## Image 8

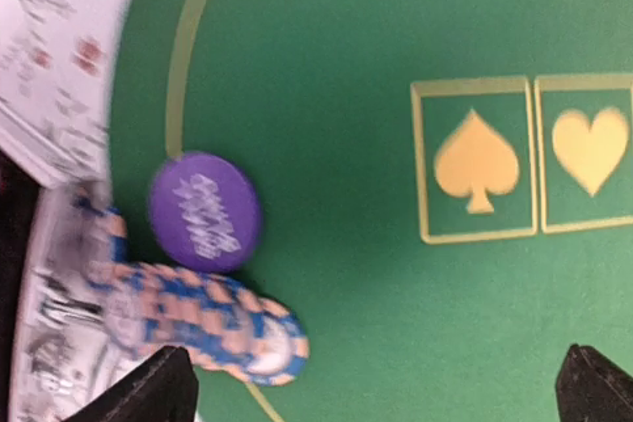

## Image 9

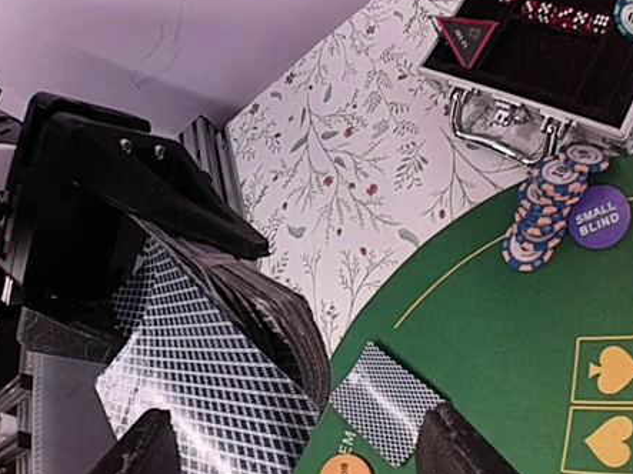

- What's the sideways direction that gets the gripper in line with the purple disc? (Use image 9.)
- Right
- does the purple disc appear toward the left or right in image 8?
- Left
